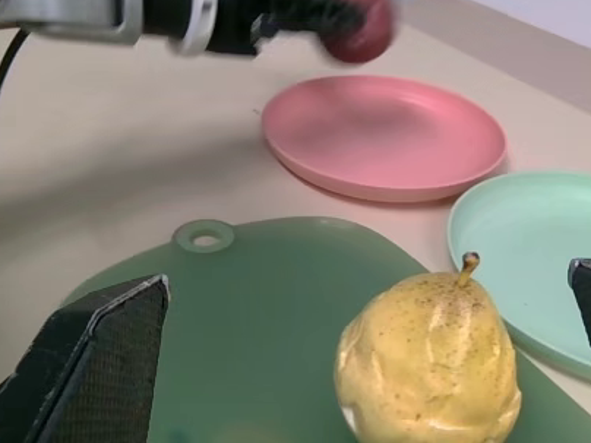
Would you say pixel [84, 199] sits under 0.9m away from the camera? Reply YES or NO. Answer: YES
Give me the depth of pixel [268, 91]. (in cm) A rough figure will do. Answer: approx. 55cm
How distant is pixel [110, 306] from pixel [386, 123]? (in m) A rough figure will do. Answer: approx. 0.45m
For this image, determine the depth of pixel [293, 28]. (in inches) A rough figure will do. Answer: approx. 14in
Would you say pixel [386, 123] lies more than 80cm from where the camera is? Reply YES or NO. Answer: NO
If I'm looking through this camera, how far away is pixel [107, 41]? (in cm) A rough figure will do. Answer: approx. 31cm
